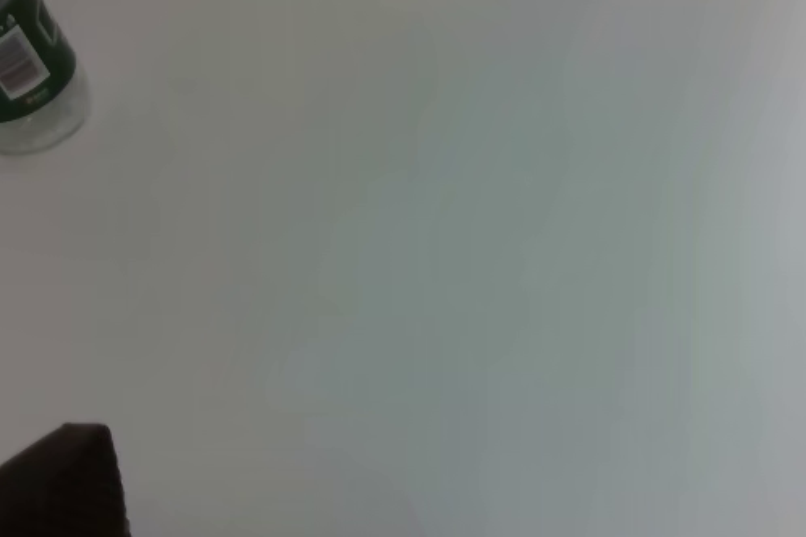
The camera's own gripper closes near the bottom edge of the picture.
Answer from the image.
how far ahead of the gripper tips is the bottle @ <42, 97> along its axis Approx. 360 mm
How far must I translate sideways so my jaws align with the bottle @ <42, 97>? 222 mm left
